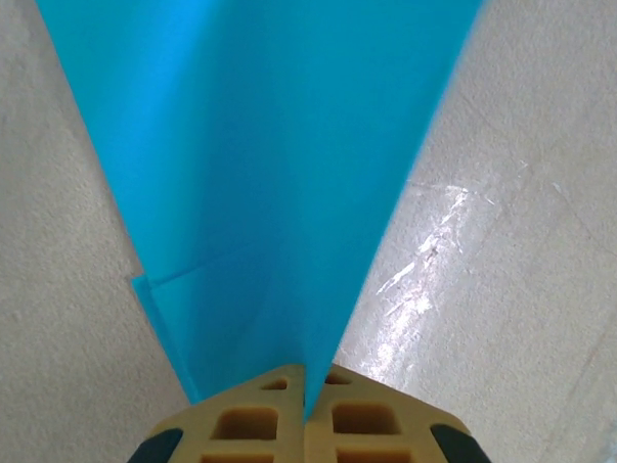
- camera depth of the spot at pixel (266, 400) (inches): 2.9
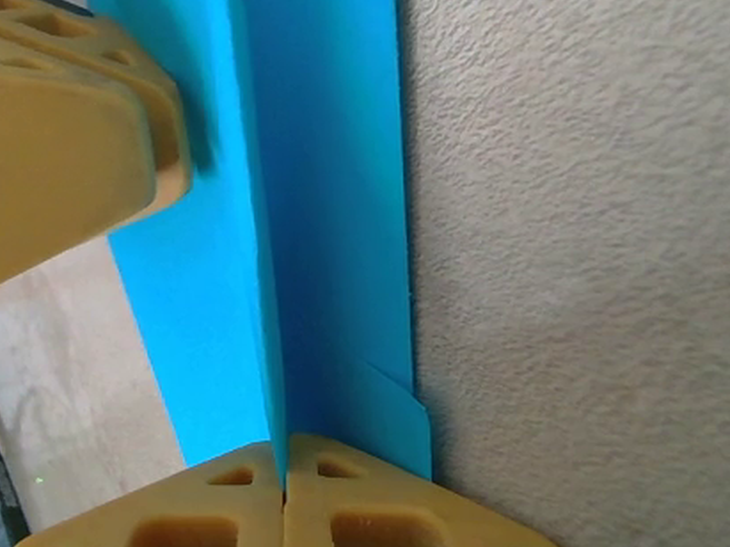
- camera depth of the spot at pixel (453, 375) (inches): 3.0
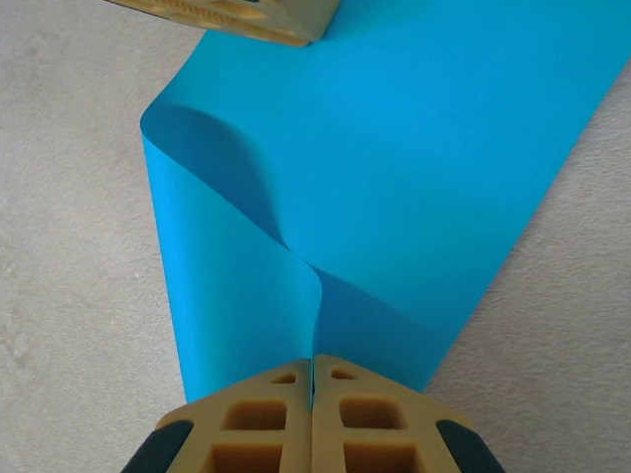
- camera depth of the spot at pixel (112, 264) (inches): 4.8
